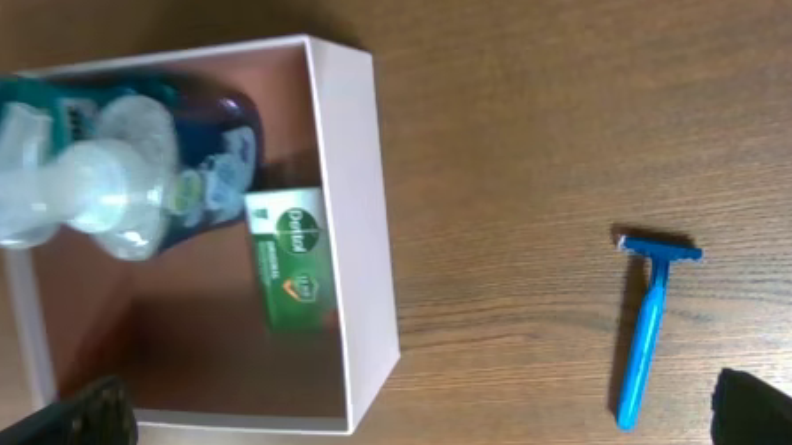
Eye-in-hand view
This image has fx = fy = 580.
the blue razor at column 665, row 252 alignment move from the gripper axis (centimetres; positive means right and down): [14, 9]
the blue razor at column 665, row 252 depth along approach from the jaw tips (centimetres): 20
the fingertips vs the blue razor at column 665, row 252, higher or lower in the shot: lower
